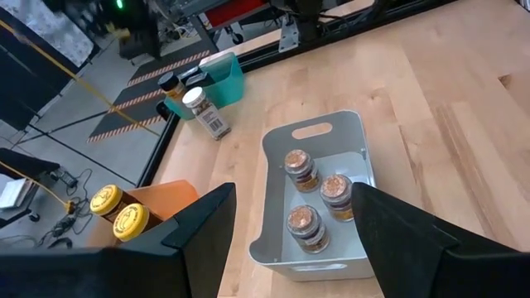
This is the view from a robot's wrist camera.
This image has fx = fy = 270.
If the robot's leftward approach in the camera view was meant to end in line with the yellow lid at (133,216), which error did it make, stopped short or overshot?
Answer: stopped short
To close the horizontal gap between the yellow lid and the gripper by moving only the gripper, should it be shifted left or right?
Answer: left
